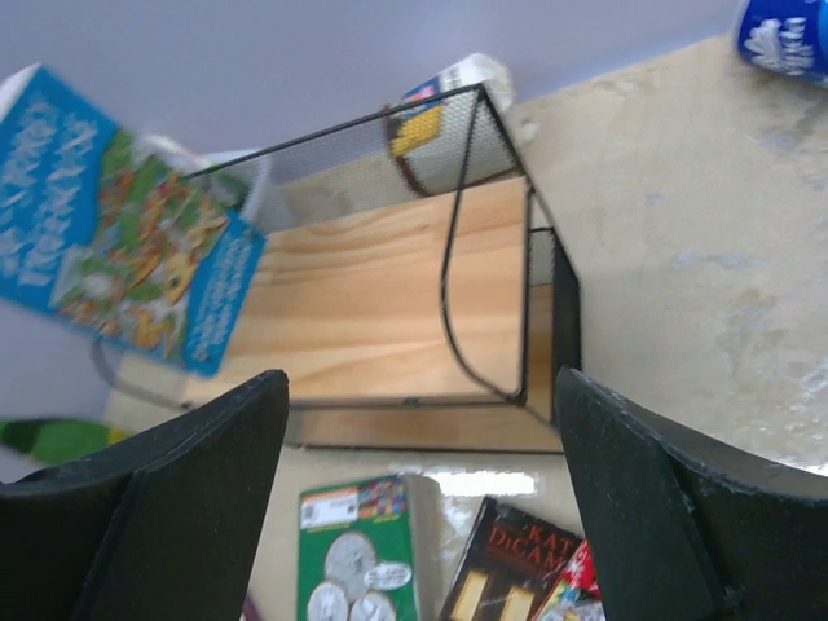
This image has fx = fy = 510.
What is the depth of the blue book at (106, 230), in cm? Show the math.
Physical size ≈ 13.0 cm
Edges: (67, 324), (143, 145)
Apparent size = √((143 − 67)² + (324 − 145)²) = 194 px
Depth = focal length × physical size ÷ apparent size = 510 × 13.0 ÷ 194 = 34.2 cm
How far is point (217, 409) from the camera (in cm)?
10.7
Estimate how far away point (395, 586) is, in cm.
41.6
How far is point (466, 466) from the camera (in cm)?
45.6
